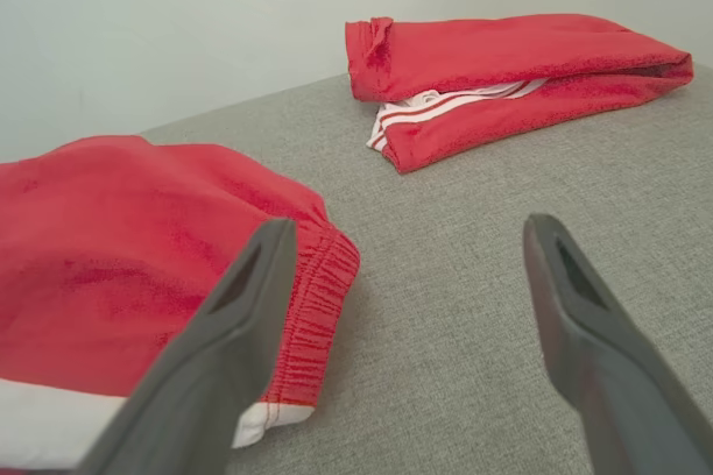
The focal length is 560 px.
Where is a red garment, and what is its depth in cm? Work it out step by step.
Location: (478, 79)
Opposite edges: (363, 100), (662, 43)
Size in pixels = √((662 - 363)² + (100 - 43)²) = 304 px
Physical size ≈ 19.5 cm
Depth = focal length · physical size / size in pixels = 560 · 19.5 / 304 = 35.9 cm
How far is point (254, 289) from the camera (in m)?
0.087
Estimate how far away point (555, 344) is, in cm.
8.9
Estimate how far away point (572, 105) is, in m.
0.338
